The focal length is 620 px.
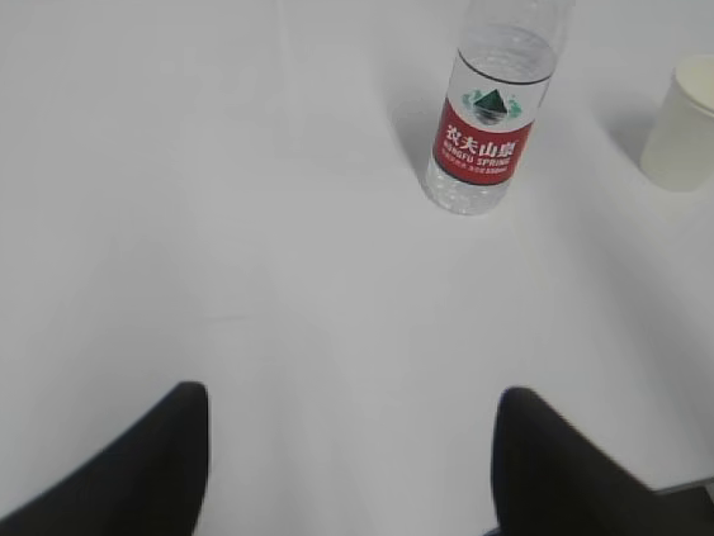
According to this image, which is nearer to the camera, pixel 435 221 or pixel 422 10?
pixel 435 221

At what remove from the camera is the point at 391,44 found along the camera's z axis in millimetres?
599

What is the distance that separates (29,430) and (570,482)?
32.9 centimetres

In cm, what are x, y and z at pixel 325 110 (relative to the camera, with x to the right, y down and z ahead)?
(-2.7, -13.5, 52.9)

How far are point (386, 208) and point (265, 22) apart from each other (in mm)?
269

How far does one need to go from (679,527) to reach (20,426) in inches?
13.67

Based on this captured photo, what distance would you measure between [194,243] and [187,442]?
1.109ft

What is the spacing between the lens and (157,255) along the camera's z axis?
1.374ft

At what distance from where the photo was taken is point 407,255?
0.436 metres

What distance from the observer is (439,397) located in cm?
37.1

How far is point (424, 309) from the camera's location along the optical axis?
0.409 meters

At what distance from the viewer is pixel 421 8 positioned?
0.647 m

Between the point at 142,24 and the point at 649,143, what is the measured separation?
0.464m

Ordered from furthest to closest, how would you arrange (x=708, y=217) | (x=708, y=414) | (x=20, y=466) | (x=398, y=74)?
1. (x=398, y=74)
2. (x=708, y=217)
3. (x=708, y=414)
4. (x=20, y=466)

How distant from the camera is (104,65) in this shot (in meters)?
0.545

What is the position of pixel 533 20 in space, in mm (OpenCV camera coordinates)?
(99, -139, 350)

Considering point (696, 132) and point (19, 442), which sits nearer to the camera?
point (19, 442)

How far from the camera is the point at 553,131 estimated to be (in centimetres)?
53.5

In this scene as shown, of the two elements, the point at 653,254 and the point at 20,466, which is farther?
the point at 653,254

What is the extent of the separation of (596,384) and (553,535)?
31.5cm

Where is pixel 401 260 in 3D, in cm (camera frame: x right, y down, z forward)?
(3.1, -0.5, 43.3)

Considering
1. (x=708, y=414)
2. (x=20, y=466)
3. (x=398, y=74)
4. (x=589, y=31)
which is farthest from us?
(x=589, y=31)

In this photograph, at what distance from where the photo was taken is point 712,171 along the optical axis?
482mm
